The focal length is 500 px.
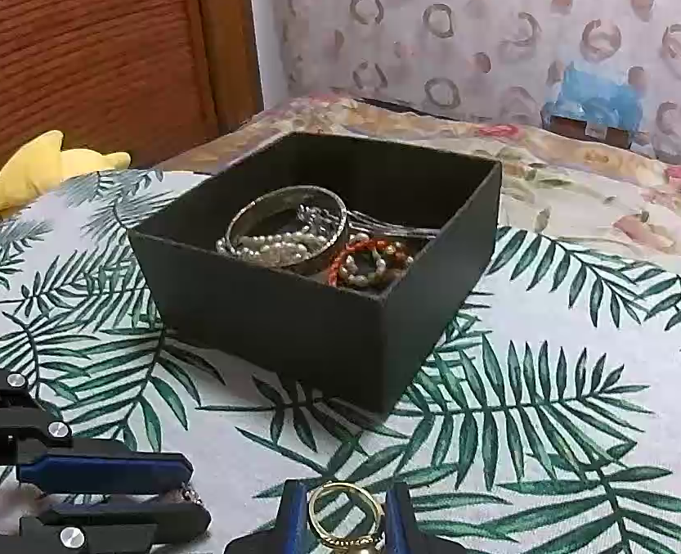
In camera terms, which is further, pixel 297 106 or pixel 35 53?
pixel 297 106

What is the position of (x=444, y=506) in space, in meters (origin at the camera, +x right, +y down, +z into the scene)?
(0.035, 0.075, 0.153)

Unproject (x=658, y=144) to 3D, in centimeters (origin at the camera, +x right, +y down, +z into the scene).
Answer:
(122.5, -58.1, 165.4)

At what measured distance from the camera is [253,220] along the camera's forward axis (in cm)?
26.0

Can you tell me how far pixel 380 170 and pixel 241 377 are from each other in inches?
5.39

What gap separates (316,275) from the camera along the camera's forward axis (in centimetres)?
22.4

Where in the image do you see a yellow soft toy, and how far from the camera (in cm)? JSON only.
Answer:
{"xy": [22, 183], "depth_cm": 64.6}

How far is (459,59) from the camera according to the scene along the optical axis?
6.281ft

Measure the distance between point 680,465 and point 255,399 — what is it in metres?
0.17

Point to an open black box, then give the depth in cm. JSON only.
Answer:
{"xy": [316, 322], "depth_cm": 17.5}

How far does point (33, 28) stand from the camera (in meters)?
0.84

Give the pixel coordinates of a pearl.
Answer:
(347, 529)

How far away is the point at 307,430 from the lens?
0.19 m

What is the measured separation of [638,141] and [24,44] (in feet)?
6.50

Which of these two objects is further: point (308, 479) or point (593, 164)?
point (593, 164)

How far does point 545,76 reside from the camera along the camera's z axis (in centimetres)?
179.0

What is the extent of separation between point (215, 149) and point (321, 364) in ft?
3.62

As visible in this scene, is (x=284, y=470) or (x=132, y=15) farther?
(x=132, y=15)

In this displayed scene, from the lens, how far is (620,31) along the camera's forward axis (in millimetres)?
1546

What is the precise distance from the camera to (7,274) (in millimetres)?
323
